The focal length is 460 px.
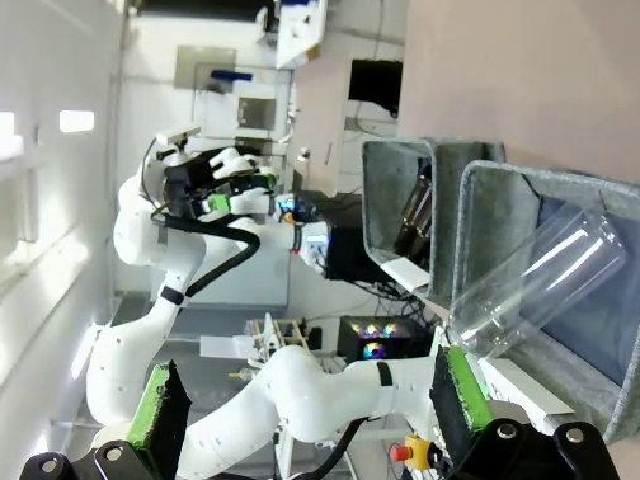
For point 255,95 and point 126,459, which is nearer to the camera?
point 126,459

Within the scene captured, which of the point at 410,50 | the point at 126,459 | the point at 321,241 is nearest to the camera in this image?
the point at 126,459

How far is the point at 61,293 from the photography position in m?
3.539

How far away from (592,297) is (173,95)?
5.512 metres

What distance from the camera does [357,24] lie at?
3.325 metres

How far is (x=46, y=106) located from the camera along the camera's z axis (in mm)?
3089

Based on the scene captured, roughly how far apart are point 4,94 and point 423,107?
2749 mm

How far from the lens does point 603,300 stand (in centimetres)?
41.7

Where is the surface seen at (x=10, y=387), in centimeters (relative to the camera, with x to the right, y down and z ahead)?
(-205.4, 97.7, 249.0)

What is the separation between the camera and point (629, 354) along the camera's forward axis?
1.227ft

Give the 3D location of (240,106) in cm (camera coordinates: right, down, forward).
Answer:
(-94.1, -162.0, 537.2)

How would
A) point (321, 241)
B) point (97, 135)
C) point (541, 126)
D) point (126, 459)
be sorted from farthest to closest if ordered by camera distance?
1. point (97, 135)
2. point (321, 241)
3. point (541, 126)
4. point (126, 459)

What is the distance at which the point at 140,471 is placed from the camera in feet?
0.286

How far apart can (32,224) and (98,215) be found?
181.0 centimetres

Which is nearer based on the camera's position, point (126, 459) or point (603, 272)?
point (126, 459)

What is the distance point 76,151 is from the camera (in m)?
3.906

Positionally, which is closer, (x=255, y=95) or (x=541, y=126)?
(x=541, y=126)

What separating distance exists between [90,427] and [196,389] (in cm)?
121.3

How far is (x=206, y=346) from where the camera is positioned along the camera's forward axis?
3.155 metres

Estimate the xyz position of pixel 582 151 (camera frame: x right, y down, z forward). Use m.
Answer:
(0.297, -0.101, 0.460)

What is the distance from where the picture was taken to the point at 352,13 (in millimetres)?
3372

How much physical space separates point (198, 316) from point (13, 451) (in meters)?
3.274

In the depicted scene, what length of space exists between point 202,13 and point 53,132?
275.3 centimetres
